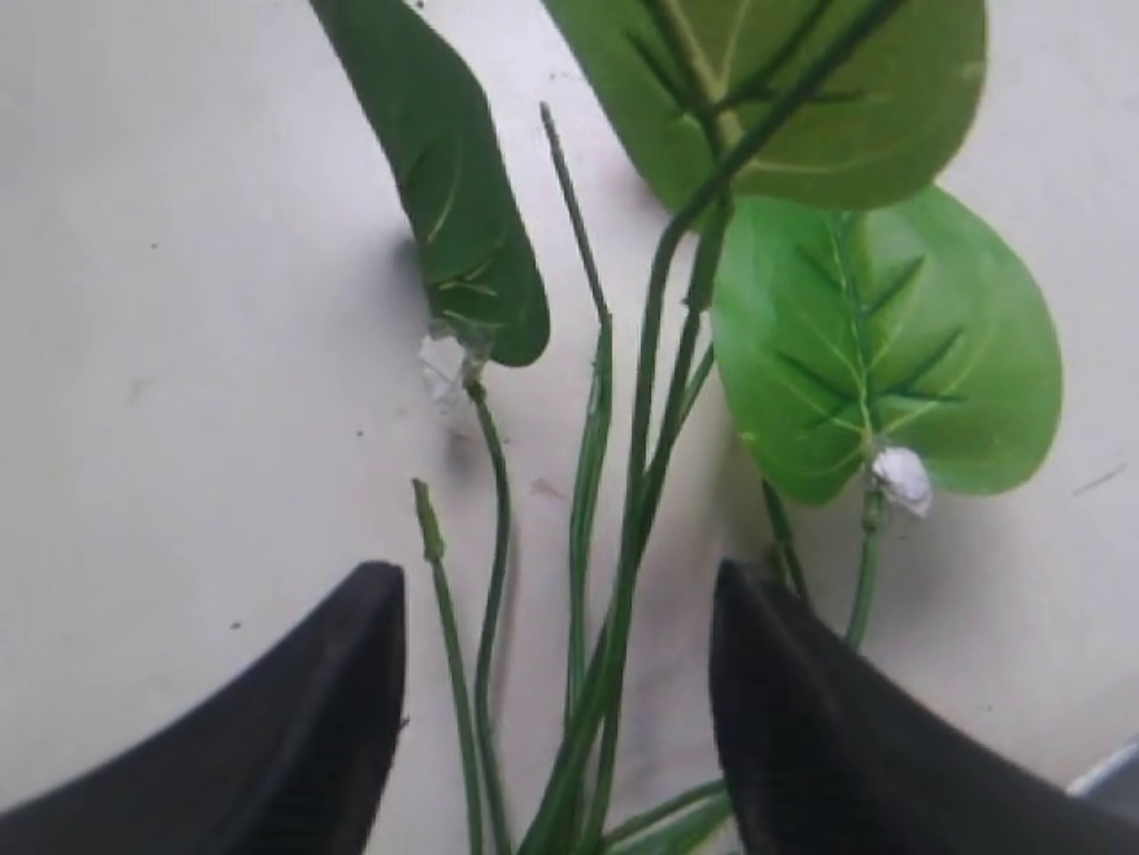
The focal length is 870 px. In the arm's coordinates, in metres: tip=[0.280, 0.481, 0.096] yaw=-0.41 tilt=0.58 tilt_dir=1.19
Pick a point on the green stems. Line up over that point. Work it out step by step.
Green stems: pixel (614, 586)
Spot straight below the gripper: (563, 606)
Error right in the picture ≈ 0.013 m
Error up in the picture ≈ 0.006 m
Picture right, in the arm's axes = (cos(yaw), sin(yaw)) = (cos(-0.41), sin(-0.41)) = (0.917, -0.399)
Picture up, in the arm's axes = (-sin(yaw), cos(yaw)) = (0.399, 0.917)
Move = error right × picture right + error up × picture up = 0.013 × (0.917, -0.399) + 0.006 × (0.399, 0.917) = (0.014, 0.000) m
New position = tip + move = (0.280, 0.481) + (0.014, 0.000) = (0.294, 0.481) m
Length of the move = √(0.014² + 0.000²) = 0.014 m
Lined up before the move (within 0.02 m)? 0.014 < 0.02, so yes
